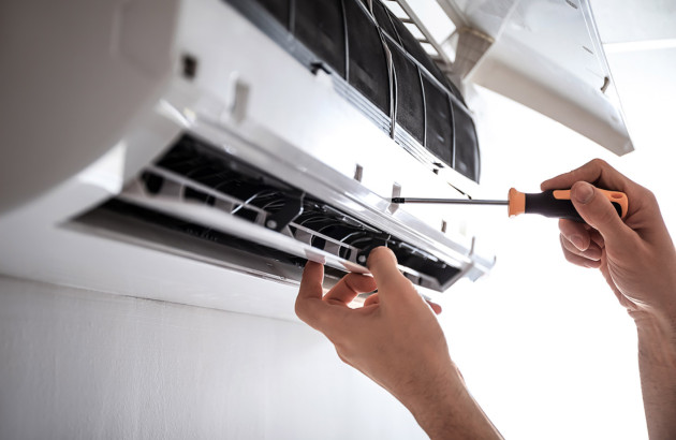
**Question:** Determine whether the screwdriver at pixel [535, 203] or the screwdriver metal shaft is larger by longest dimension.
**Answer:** the screwdriver

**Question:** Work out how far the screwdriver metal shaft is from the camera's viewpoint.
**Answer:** about 76.7 centimeters

